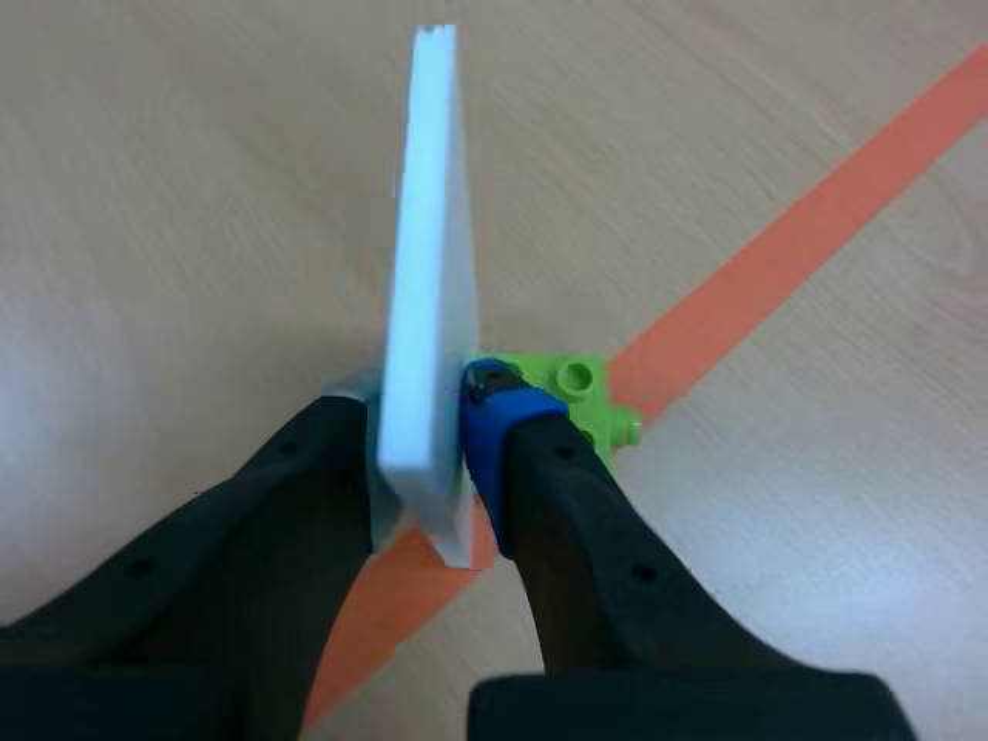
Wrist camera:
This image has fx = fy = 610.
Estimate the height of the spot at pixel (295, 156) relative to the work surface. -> 0.0 centimetres
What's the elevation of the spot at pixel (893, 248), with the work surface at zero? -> 0.0 centimetres
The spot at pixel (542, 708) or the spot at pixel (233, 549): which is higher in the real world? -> The spot at pixel (542, 708)
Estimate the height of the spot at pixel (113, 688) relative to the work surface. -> 11.0 centimetres
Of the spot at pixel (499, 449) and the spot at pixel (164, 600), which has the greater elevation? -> The spot at pixel (164, 600)
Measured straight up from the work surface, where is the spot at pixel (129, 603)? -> 9.9 centimetres
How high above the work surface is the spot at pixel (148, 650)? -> 10.0 centimetres
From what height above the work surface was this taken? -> 16.2 centimetres
